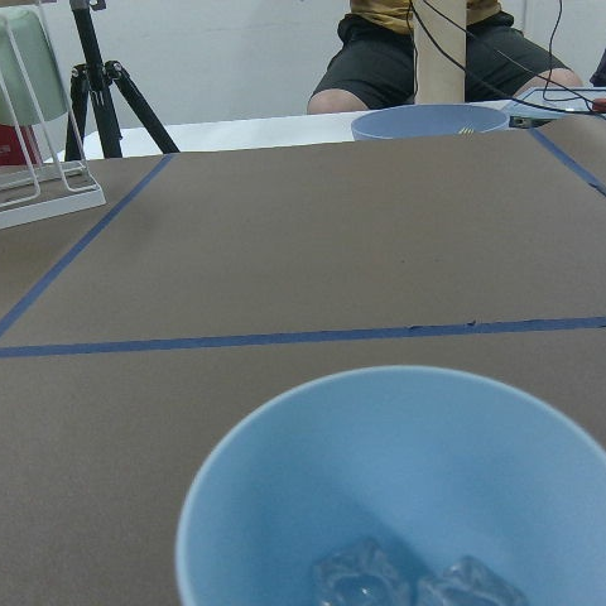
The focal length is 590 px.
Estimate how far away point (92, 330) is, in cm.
33.5
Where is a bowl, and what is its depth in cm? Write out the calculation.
Location: (437, 119)
Edge pixels: (351, 125), (506, 114)
Apparent span = √((506 − 351)² + (125 − 114)²) = 155 px
True span ≈ 19.8 cm
Depth = focal length × true span ÷ apparent span = 590 × 19.8 ÷ 155 = 75.4 cm
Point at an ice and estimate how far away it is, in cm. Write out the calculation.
Location: (359, 575)
Edge pixels: (313, 571), (395, 571)
Apparent span = 395 − 313 = 82 px
True span ≈ 2.5 cm
Depth = focal length × true span ÷ apparent span = 590 × 2.5 ÷ 82 = 18.0 cm
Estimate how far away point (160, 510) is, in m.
0.216
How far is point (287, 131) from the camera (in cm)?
116.7
